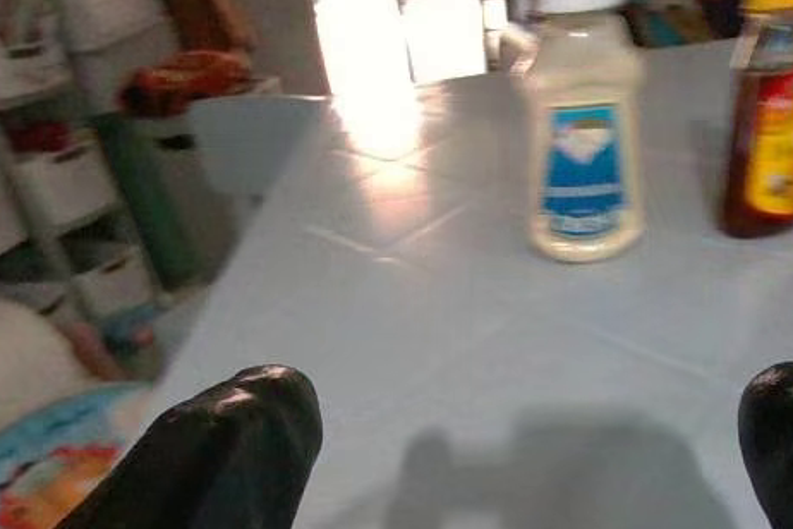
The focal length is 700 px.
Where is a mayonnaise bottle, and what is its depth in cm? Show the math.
Pixel: (579, 76)
Edges: (531, 109), (635, 109)
Apparent size = 635 - 531 = 104 px
Real size ~ 5.0 cm
Distance = focal length * real size / apparent size = 700 * 5.0 / 104 = 33.7 cm
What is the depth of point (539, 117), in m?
0.33
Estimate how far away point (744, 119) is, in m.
0.34
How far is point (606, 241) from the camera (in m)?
0.36
